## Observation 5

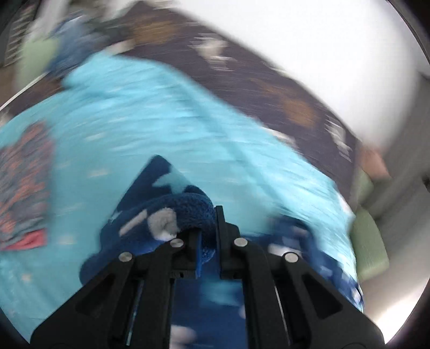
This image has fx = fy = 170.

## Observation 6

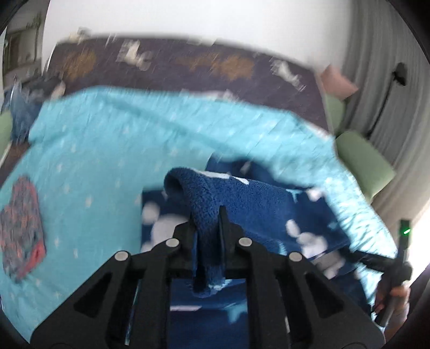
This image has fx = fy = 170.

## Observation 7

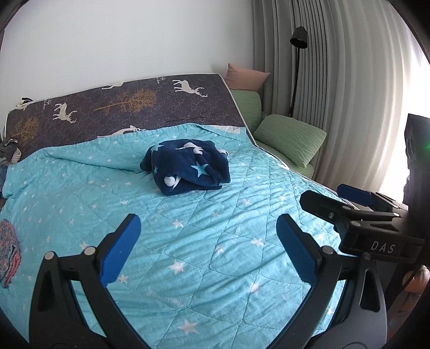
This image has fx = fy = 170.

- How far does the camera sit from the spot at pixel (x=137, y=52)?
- About 964 millimetres
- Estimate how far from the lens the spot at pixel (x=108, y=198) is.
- About 372 millimetres
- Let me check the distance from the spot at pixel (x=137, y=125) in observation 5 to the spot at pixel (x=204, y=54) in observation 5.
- About 551 millimetres
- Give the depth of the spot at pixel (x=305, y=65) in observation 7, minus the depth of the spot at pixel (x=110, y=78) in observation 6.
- 171 millimetres
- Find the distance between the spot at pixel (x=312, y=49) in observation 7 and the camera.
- About 724 millimetres
